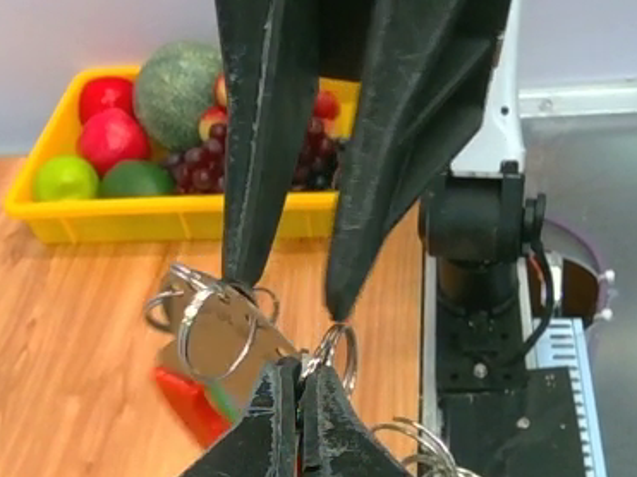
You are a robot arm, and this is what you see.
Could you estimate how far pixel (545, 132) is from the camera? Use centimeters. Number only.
79.4

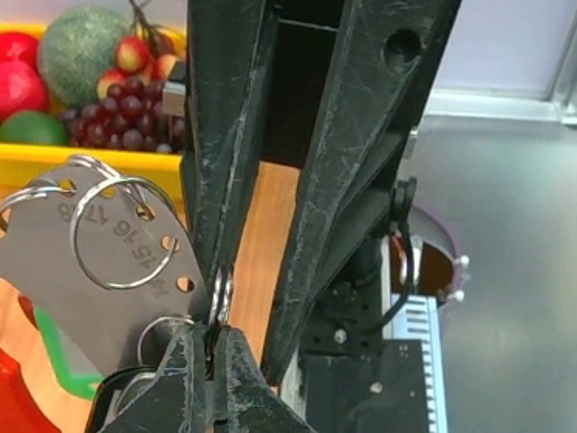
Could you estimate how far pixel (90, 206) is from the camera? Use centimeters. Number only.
13.6

